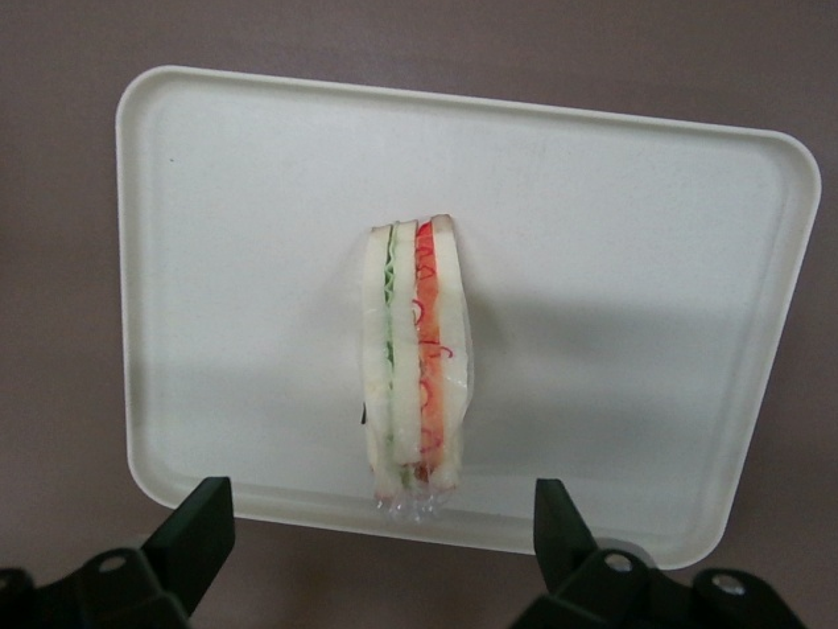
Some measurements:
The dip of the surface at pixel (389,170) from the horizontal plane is 0 deg.
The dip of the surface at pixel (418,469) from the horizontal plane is 12 deg.
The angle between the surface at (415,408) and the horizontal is 49 deg.
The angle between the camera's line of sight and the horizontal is 77 deg.
